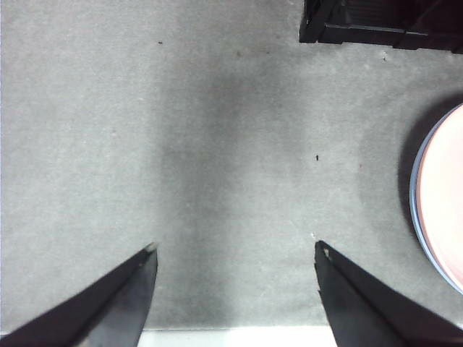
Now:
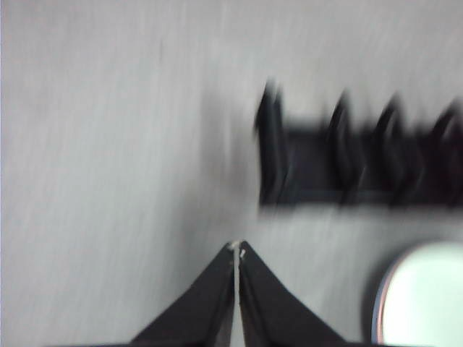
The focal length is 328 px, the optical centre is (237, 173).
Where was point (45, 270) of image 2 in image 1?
[57, 94]
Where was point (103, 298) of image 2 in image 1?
[123, 127]
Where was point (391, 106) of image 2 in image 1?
out of view
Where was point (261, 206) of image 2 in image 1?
[301, 39]
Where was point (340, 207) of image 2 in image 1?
[396, 45]
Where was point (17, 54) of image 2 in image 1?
out of view
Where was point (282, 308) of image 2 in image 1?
on the gripper
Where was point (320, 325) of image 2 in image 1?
on the gripper
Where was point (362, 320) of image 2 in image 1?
[398, 169]
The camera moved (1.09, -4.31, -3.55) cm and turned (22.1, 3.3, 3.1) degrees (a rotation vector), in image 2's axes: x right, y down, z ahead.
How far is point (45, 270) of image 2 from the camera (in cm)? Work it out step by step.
In image 1: (57, 94)
Lens distortion: small
Without the rotation = (57, 94) rotated by (-22.1, -3.3, -3.1) degrees = (33, 232)
Disparity in y = 232 - 270 = -38 px
Pixels from centre = 232 - 173 = 59 px
Depth = (focal length * move down - pixels from centre * move ahead) / disparity = (328 * (-4.31) - 59 * (-3.55)) / (-38) = (-1413.68 - (-209.45)) / (-38) = -1204.23 / (-38) = 31.7 cm
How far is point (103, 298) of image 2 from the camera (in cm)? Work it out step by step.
In image 1: (123, 127)
Lens distortion: small
Without the rotation = (123, 127) rotated by (-22.1, -3.3, -3.1) degrees = (99, 263)
Disparity in y = 263 - 298 = -35 px
Pixels from centre = 263 - 173 = 90 px
Depth = (focal length * move down - pixels from centre * move ahead) / disparity = (328 * (-4.31) - 90 * (-3.55)) / (-35) = (-1413.68 - (-319.5)) / (-35) = -1094.18 / (-35) = 31.3 cm
